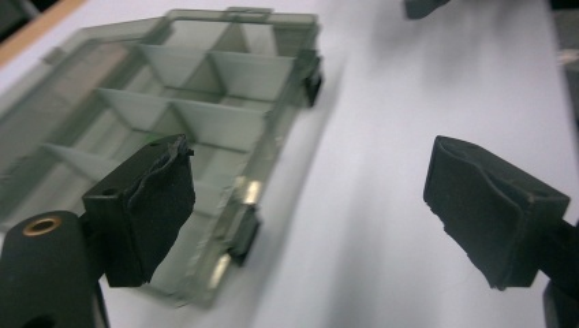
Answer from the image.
What is the depth value of the spot at pixel (566, 112)?
18.4cm
Need depth of the spot at pixel (130, 115) from the camera.
21.2cm
What's the camera depth reading for the spot at pixel (564, 116)?
18.2cm
Determine the distance from the spot at pixel (578, 142) to the spot at pixel (566, 112).
2.4cm
For this image, determine the depth of the spot at pixel (477, 293).
13.5cm
In this picture, how far from the camera is the spot at pixel (578, 142)?
17.2cm
Find the depth of the spot at pixel (161, 306).
15.3cm
please estimate depth for the spot at pixel (333, 308)
14.0cm
